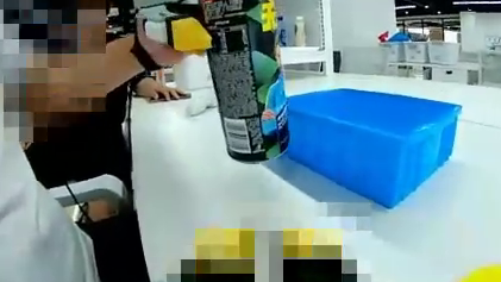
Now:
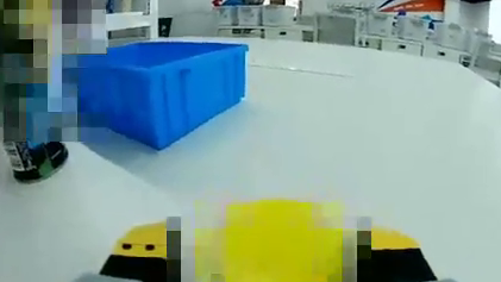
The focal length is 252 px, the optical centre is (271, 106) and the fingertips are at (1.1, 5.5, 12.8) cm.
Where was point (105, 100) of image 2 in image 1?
[325, 150]
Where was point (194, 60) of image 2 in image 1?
[431, 127]
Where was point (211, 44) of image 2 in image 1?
[420, 100]
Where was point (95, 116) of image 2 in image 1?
[308, 160]
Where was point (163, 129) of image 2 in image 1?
[399, 190]
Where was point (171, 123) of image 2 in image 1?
[405, 185]
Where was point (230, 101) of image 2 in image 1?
[442, 160]
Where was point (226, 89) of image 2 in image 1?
[441, 150]
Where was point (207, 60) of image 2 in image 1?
[439, 126]
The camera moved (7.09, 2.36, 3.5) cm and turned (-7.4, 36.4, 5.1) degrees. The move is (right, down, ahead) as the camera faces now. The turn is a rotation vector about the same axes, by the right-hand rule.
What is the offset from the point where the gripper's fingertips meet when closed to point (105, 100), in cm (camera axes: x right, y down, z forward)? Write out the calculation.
In image 1: (325, 150)
Lens distortion: too large to triangulate
Estimated depth ≈ 21.8 cm
Right of the camera ≈ -17.1 cm
Down from the camera ≈ -0.6 cm
From the fingertips = (right, down, depth) - fingertips = (-17.1, -0.6, 21.8) - (1.1, 5.5, 12.8) = (-18.2, -6.1, 9.0) cm
Between the fingers? no
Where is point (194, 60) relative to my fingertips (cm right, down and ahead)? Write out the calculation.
In image 1: (431, 127)
Lens distortion: too large to triangulate
Estimated depth ≈ 21.6 cm
Right of the camera ≈ -6.9 cm
Down from the camera ≈ -4.1 cm
From the fingertips = (right, down, depth) - fingertips = (-6.9, -4.1, 21.6) - (1.1, 5.5, 12.8) = (-8.0, -9.6, 8.8) cm
Between the fingers? no
